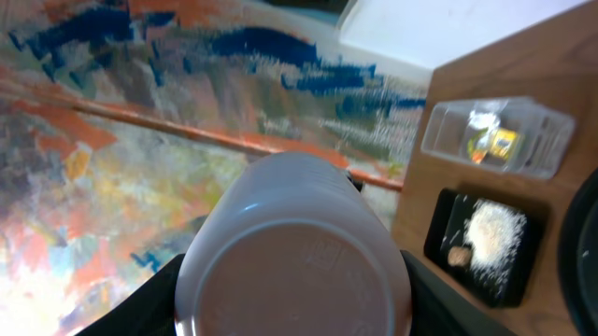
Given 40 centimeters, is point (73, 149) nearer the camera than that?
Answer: no
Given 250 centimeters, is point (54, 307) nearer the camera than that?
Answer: yes
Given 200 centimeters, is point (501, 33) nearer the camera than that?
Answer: yes
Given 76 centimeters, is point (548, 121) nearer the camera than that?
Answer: yes
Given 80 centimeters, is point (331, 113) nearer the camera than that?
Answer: no
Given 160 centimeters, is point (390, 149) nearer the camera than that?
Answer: yes
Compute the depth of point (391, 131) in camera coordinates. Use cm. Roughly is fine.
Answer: 108
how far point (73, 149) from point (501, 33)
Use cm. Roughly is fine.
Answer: 130
